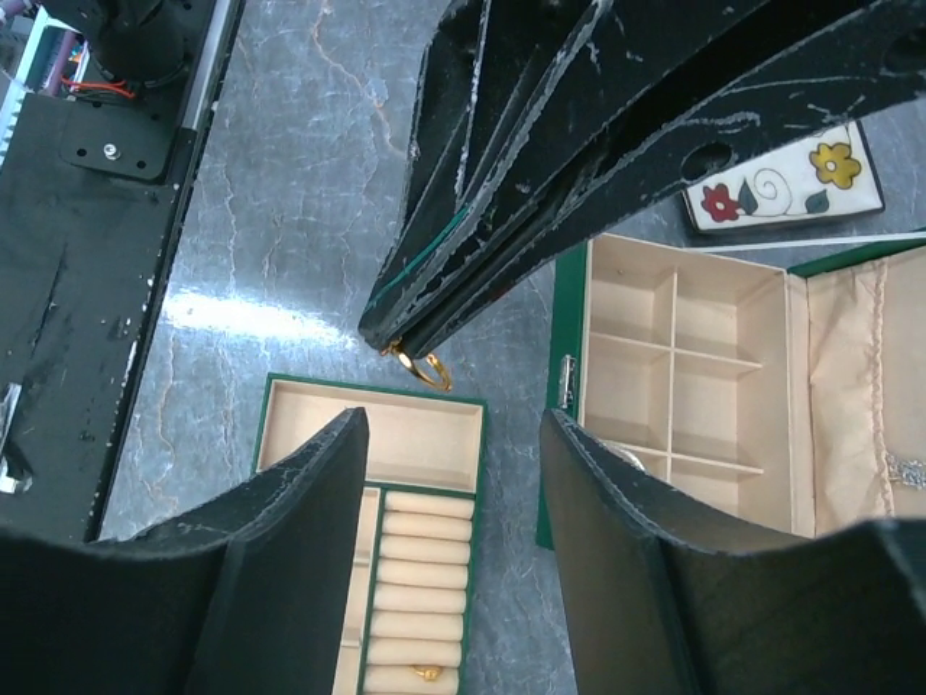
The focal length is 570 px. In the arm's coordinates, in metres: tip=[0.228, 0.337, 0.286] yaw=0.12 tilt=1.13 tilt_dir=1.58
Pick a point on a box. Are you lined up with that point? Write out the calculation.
Box: at (410, 594)
Spot straight below the gripper: (370, 468)
Gap right in the image ≈ 0.027 m
Gap up in the image ≈ -0.083 m
Image right, in the arm's axes = (cos(yaw), sin(yaw)) = (cos(0.12), sin(0.12)) = (0.993, 0.120)
Image up, in the arm's axes = (-sin(yaw), cos(yaw)) = (-0.120, 0.993)
Move = gap right × image right + gap up × image up = 0.027 × (0.993, 0.120) + (-0.083) × (-0.120, 0.993) = (0.037, -0.079) m
New position = tip + move = (0.228, 0.337) + (0.037, -0.079) = (0.265, 0.258) m
Length of the move = √(0.037² + (-0.079)²) = 0.087 m
Lined up (within 0.02 m)? 0.087 ≥ 0.02, so no
